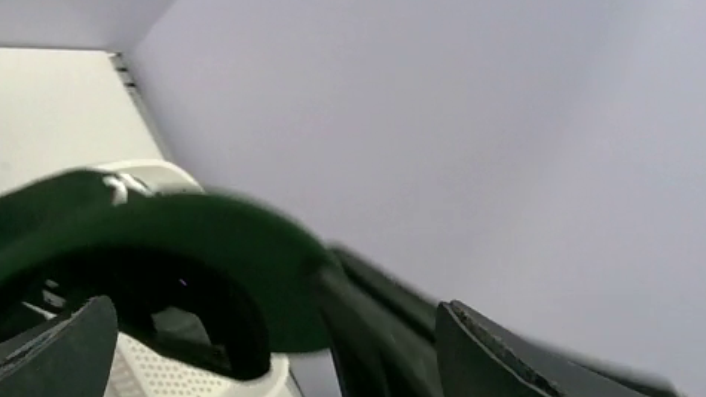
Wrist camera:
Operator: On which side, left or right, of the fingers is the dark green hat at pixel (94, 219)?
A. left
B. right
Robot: A
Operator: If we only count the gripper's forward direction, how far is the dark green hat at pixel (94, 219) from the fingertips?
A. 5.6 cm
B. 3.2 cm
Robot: B
